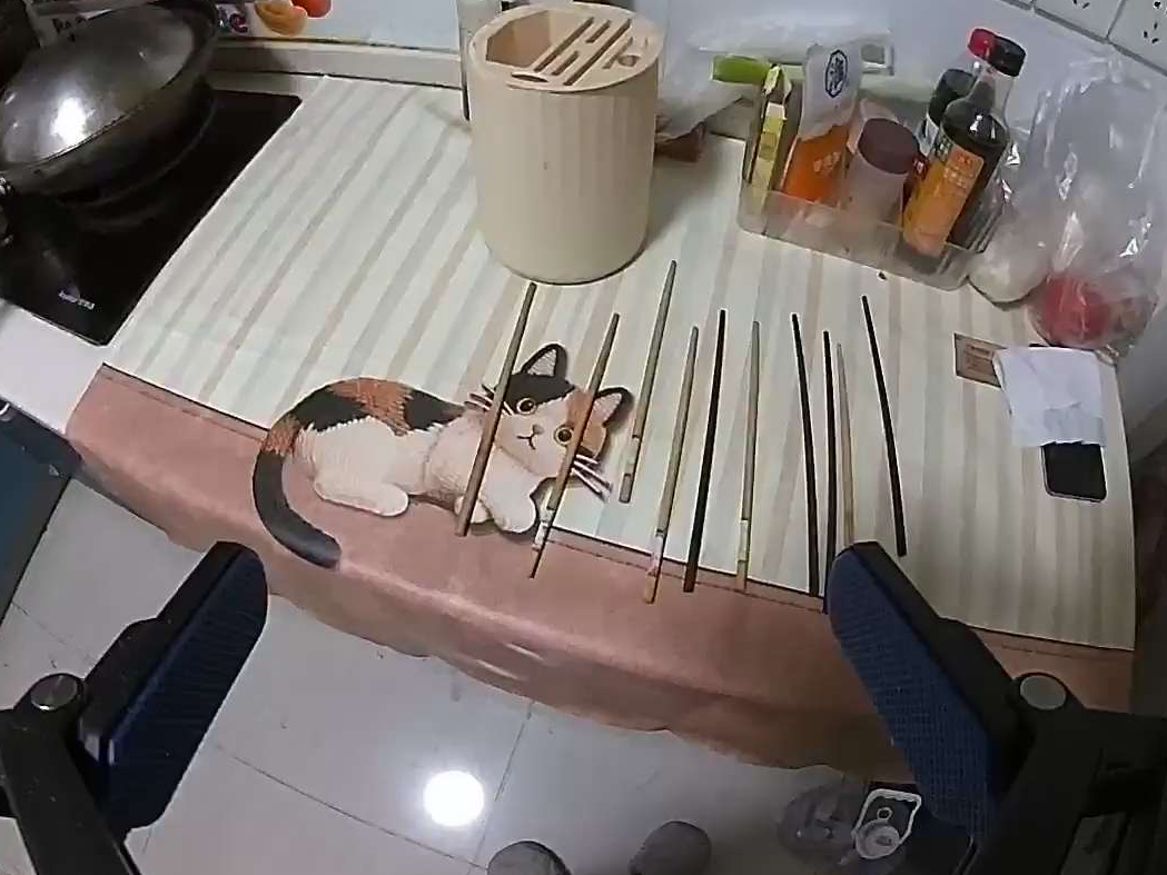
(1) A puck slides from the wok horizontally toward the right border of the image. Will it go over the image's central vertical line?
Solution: Yes.
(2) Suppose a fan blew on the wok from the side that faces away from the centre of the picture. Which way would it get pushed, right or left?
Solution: Right.
